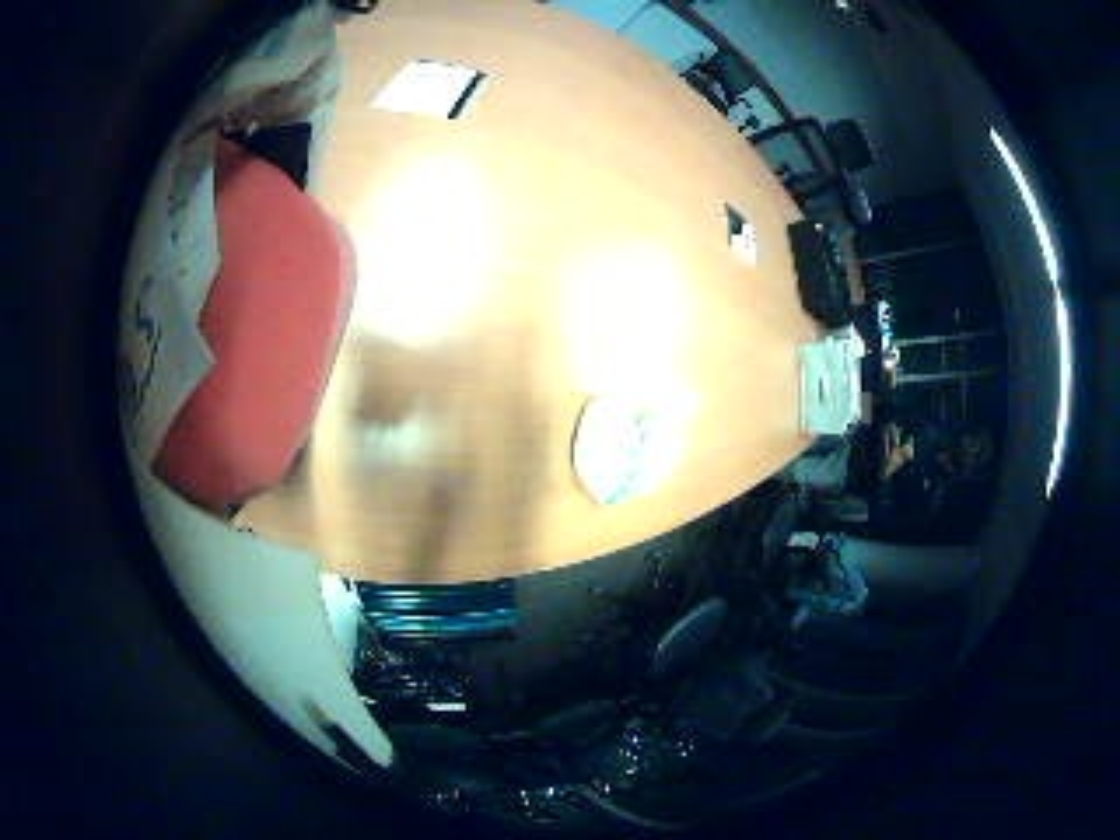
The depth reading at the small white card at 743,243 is 626 millimeters.
